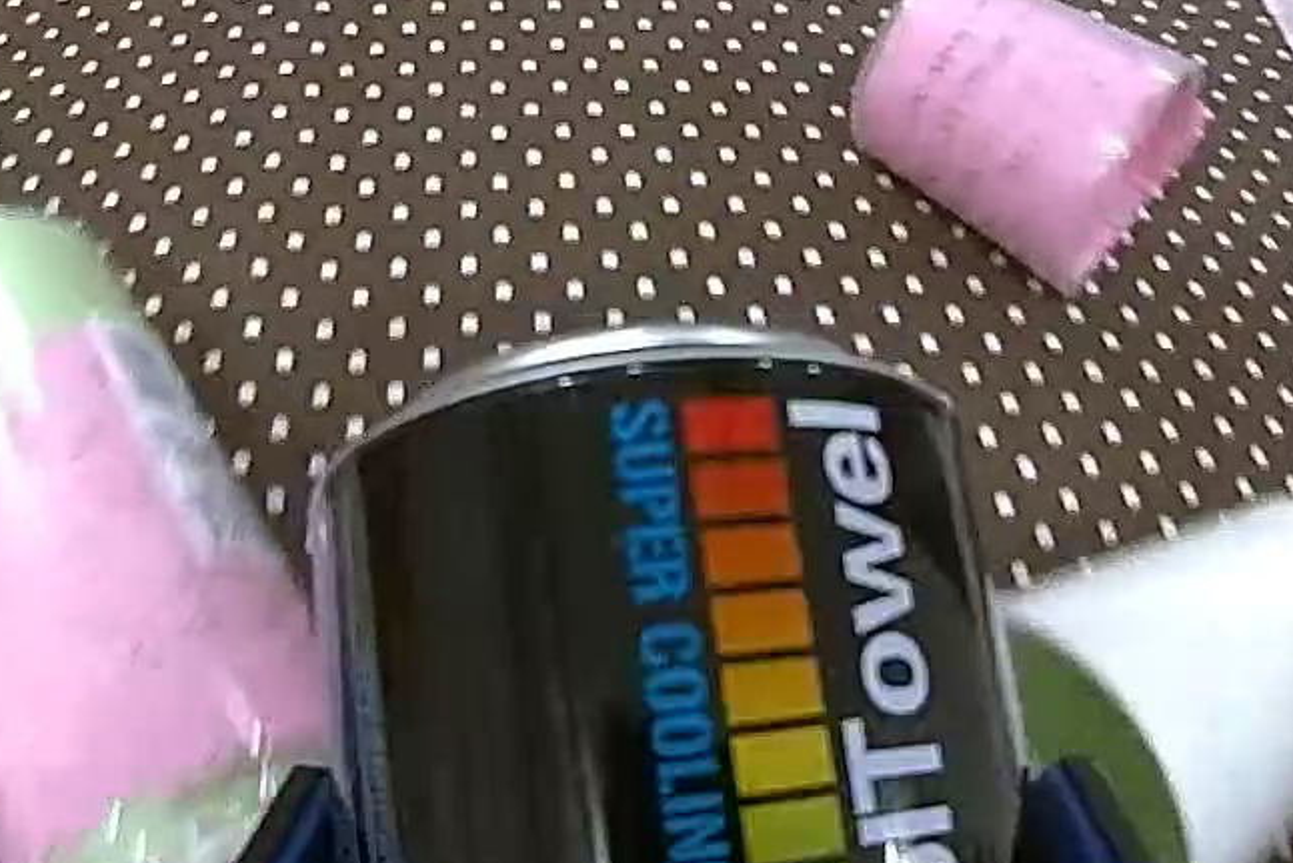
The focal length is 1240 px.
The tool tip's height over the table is 0.09 m.
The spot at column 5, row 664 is 0.06 m above the table.
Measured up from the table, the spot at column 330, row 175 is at 0.00 m.
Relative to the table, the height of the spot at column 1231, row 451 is 0.00 m.
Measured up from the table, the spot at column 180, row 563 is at 0.06 m.
